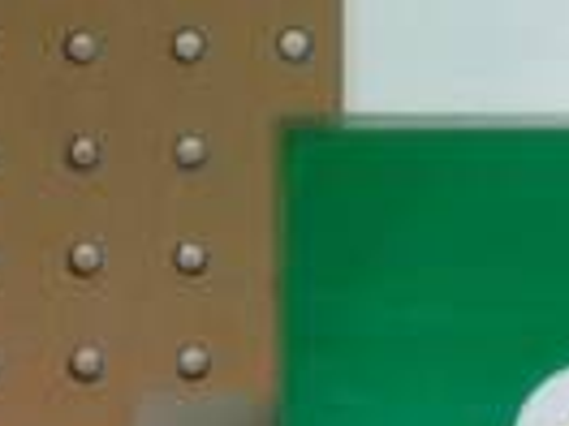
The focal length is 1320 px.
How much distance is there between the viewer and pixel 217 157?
12.37 inches

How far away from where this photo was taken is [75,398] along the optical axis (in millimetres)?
320

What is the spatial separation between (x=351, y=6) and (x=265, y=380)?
0.092 metres

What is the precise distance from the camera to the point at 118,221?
315 mm

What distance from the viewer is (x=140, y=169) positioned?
31.4 cm

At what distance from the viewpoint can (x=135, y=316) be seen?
12.53 inches

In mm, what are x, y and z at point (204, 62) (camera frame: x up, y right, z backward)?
(36, -19, -311)

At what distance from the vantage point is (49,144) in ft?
1.025

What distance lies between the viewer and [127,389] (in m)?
0.320

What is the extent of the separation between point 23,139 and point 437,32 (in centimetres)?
10.2

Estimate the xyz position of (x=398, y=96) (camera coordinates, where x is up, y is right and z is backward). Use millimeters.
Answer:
(28, 27, -316)

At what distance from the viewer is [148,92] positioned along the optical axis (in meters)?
0.312

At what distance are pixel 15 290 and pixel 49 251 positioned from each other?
0.012m

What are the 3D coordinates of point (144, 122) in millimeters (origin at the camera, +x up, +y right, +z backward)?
(21, -33, -312)

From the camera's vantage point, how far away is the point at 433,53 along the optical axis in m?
0.314

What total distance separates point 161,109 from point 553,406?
11.8cm
